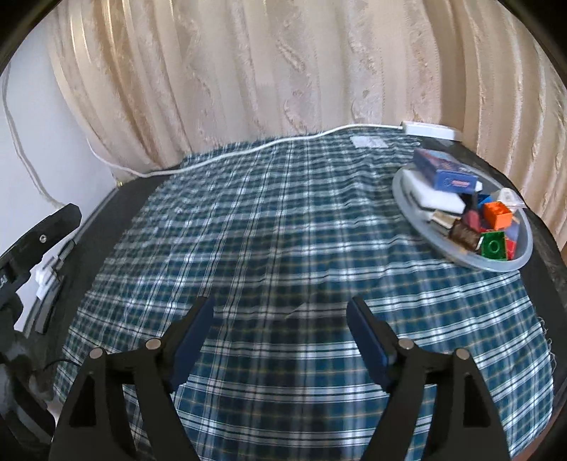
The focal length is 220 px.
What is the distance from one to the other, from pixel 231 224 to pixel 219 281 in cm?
9.8

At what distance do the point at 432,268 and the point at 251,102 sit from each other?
20.18 inches

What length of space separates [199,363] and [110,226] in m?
0.45

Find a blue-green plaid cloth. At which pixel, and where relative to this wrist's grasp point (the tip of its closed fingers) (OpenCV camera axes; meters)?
(283, 231), offset (0.004, -0.051, 0.146)

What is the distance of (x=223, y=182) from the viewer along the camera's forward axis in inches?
16.35

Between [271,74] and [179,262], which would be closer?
[179,262]

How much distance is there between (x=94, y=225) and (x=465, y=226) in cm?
78.7

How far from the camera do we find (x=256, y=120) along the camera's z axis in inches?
19.69

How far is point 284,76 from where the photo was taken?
16.37 inches

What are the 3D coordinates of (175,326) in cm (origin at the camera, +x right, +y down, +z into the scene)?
(-4.4, 3.6, 8.0)

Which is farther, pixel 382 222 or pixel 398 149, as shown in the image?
pixel 398 149

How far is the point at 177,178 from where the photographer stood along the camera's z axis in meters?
0.51

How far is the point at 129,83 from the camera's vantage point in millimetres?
398

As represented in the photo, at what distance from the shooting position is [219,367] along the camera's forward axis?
165 millimetres

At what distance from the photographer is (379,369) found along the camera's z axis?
6.5 cm

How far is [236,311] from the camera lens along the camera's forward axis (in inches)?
8.06

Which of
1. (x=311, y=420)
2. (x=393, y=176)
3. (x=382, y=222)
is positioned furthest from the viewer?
(x=393, y=176)

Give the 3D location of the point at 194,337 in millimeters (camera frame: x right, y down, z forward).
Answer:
(-37, 41, 83)

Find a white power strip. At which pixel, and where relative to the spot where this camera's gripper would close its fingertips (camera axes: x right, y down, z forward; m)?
(430, 129), offset (0.400, -0.338, 0.289)
